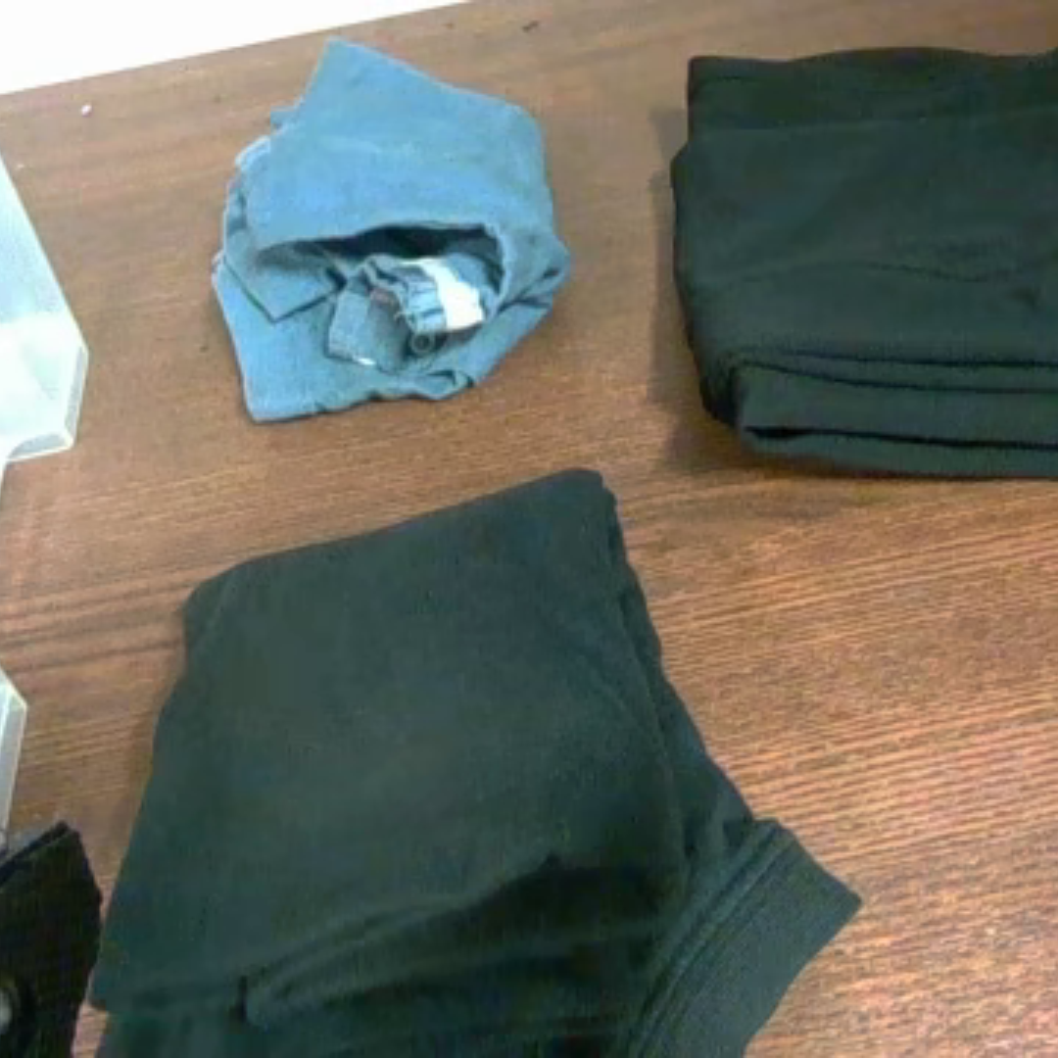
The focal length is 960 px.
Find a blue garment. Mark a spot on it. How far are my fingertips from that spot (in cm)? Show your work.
Where the fingertips would meet: at (542, 875), depth ≈ 9.5 cm
Blue garment: at (392, 263), depth ≈ 31.0 cm
Ahead = object depth - fingertip depth = 31.0 - 9.5 = 21.5 cm
Right of the fingertips ≈ -4.9 cm
Down from the fingertips ≈ -12.0 cm
Distance = sqrt(ahead^2 + right^2 + down^2) = sqrt(21.5^2 + (-4.9)^2 + (-12.0)^2) = 25.1 cm
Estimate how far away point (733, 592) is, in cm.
26.1
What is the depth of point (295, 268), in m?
0.329
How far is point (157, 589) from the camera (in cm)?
28.4
